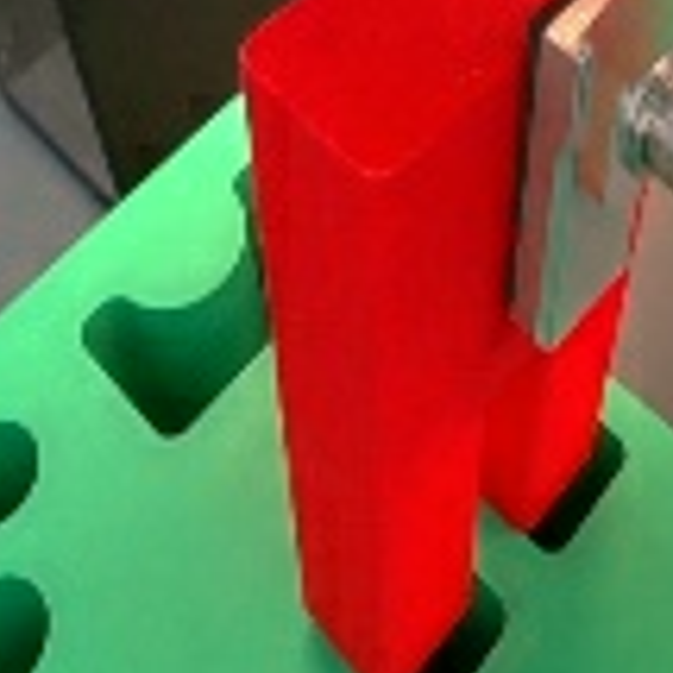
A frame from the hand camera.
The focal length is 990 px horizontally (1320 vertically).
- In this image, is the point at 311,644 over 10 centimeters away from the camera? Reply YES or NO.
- YES
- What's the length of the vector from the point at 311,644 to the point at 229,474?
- About 3.6 centimeters.
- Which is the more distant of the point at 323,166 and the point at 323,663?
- The point at 323,663.
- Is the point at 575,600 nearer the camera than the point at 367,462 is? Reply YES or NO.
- NO
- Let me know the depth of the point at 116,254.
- I'd say 25.0 centimeters.
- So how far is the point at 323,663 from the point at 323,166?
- About 9.9 centimeters apart.
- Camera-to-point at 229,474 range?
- 21.4 centimeters.
